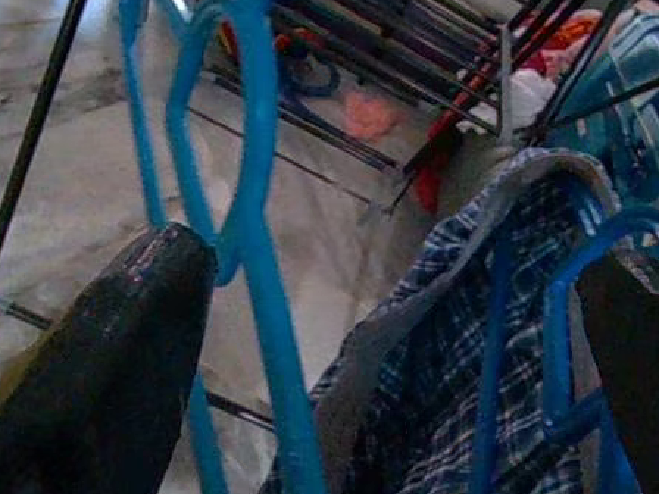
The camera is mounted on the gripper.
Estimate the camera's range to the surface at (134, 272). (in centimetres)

It's 7.9 cm away.

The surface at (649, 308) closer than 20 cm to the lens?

yes

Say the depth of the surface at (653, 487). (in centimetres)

That's 7.8 cm.

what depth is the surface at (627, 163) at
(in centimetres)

About 67.0 cm from the camera.

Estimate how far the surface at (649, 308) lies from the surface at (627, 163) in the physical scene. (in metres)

About 0.670 m apart.

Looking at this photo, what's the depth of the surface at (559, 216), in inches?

Roughly 10.7 in.

